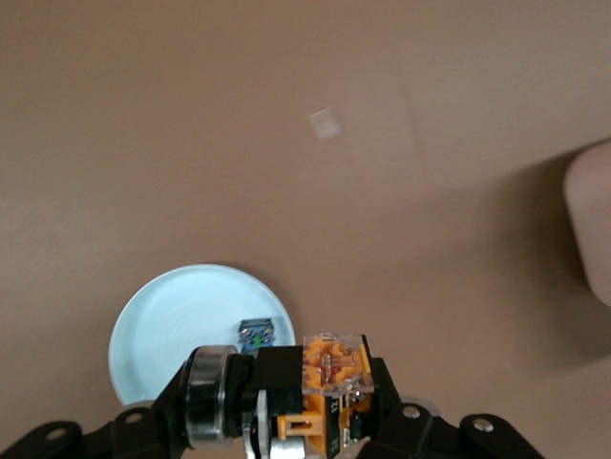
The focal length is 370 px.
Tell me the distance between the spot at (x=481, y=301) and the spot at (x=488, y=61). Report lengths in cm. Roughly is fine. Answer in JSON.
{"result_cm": 27}
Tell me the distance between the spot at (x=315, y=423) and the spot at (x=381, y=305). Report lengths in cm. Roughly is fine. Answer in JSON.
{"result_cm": 31}
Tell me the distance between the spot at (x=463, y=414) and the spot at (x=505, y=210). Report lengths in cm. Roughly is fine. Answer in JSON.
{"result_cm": 24}
